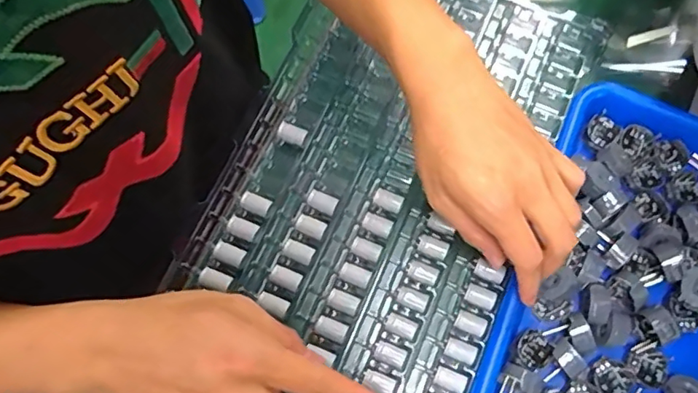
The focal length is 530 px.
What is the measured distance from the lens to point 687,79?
1.297 feet

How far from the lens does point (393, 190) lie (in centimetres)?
38.7

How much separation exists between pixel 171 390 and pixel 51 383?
2.50 inches

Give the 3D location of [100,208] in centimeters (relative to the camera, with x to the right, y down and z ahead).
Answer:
(-13.9, 0.8, 32.1)

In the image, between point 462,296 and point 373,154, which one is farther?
point 373,154

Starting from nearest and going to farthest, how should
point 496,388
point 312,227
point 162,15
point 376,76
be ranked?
point 162,15 → point 496,388 → point 312,227 → point 376,76

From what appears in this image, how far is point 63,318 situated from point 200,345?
0.251 feet

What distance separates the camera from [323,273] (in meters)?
0.369

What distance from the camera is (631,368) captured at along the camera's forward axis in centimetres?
33.6

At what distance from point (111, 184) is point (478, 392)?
25.1cm

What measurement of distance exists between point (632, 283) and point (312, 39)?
0.299m

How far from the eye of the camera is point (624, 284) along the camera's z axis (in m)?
0.343

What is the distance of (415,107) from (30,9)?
18.5 centimetres

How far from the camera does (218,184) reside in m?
0.389

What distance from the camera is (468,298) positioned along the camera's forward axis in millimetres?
359

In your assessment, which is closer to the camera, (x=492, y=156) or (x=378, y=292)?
(x=492, y=156)

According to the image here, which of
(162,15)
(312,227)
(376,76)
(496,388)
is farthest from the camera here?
(376,76)

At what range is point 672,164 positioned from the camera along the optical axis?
380mm

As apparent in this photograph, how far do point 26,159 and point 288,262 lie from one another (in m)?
0.164

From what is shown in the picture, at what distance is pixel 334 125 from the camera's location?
0.410 meters

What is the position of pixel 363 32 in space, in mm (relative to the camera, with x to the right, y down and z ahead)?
(10, -103, 339)

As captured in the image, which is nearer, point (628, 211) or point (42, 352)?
point (42, 352)

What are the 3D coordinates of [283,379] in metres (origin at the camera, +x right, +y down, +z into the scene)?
(-0.033, 0.094, 0.276)
